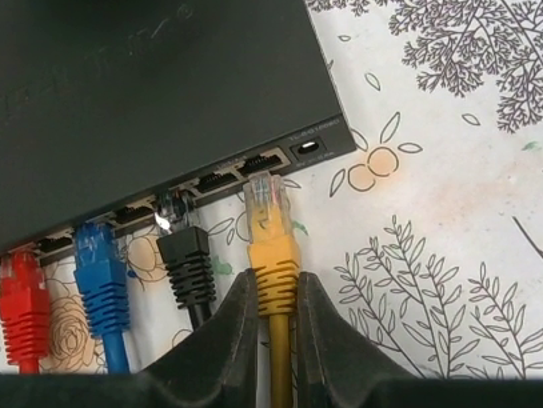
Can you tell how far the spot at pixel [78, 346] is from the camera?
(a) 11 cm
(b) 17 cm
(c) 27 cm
(b) 17 cm
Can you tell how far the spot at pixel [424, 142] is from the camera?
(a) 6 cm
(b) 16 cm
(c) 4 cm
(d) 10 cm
(b) 16 cm
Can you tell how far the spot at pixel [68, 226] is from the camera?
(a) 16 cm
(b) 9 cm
(a) 16 cm
